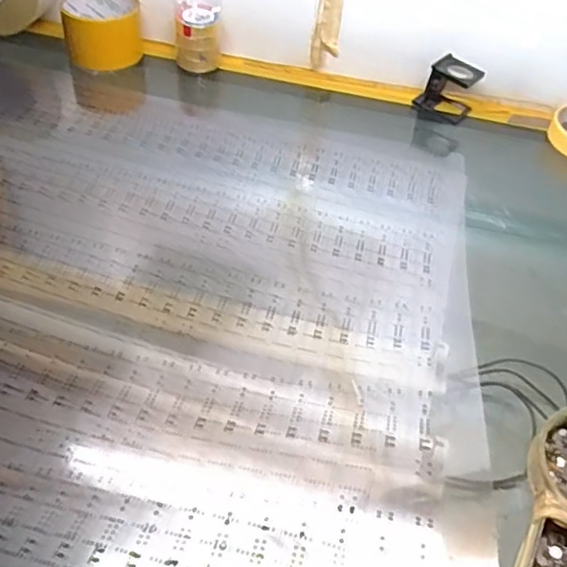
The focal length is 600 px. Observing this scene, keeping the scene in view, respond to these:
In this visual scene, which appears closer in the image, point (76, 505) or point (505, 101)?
point (76, 505)

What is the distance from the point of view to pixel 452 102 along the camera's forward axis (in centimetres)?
67.0

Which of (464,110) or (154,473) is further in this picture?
(464,110)

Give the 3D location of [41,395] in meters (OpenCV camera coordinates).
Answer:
(-0.150, 0.069, 0.374)

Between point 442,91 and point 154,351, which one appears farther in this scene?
point 442,91

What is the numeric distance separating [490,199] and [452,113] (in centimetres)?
11.9

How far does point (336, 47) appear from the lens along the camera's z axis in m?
0.67

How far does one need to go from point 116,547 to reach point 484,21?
0.61m

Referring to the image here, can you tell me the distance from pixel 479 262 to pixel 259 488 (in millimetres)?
504

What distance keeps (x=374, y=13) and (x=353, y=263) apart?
320mm

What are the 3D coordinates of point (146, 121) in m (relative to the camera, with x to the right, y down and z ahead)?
(-0.139, -0.164, 0.600)

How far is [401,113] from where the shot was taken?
0.69m

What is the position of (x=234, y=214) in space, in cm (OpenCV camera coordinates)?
(-4.2, -5.9, 50.7)

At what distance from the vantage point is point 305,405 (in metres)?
0.36

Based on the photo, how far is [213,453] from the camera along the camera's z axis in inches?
13.05

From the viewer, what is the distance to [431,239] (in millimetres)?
506

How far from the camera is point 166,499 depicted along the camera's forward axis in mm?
302

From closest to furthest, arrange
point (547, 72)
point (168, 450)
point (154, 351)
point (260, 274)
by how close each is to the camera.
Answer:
point (168, 450) < point (154, 351) < point (260, 274) < point (547, 72)

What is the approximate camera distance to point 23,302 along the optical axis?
425 millimetres

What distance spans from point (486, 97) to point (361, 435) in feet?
1.61

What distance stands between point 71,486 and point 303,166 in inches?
13.80

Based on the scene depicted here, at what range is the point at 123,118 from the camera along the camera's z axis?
0.60m

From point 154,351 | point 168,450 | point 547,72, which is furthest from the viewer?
point 547,72
